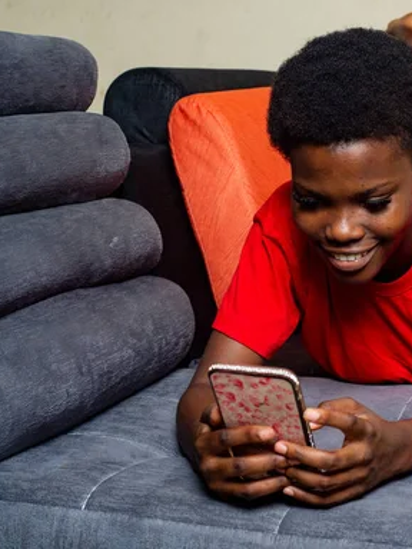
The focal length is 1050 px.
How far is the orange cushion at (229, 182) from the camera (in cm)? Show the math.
Edges: (173, 107), (221, 301)
Physical span ≈ 35.9 cm
Span in the image = sqrt((221 - 173)^2 + (301 - 107)^2) = 200 px
Depth = focal length * physical span / span in the image = 1050 * 35.9 / 200 = 188.5 cm
